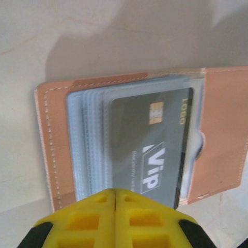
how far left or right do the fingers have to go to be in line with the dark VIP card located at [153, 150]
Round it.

2 centimeters right

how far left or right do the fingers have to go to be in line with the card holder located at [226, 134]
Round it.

8 centimeters right

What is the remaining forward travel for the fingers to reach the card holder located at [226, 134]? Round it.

about 6 centimeters

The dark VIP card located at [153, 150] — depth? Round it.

about 11 centimeters

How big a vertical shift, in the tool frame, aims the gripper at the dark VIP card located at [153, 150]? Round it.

1 centimeter up

